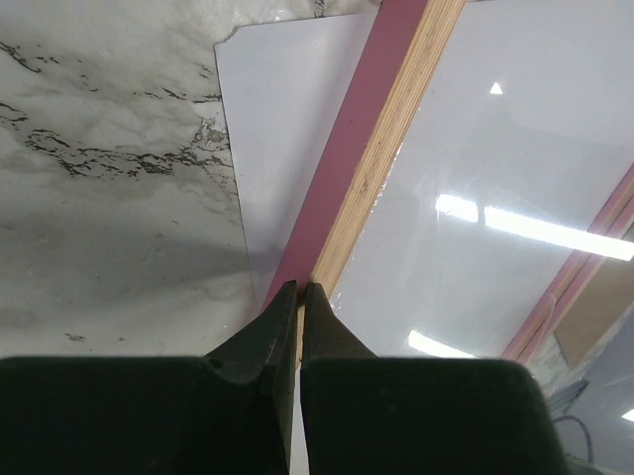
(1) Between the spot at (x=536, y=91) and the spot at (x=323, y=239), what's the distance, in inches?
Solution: Around 5.6 in, point to point.
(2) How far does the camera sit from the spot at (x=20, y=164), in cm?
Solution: Depth: 9.7 cm.
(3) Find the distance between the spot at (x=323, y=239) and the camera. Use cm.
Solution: 14.7 cm from the camera.
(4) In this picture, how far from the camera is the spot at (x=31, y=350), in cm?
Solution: Somewhere near 12.3 cm.
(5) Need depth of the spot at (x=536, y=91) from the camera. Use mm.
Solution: Looks like 196 mm.
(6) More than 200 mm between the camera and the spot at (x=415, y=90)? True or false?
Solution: False
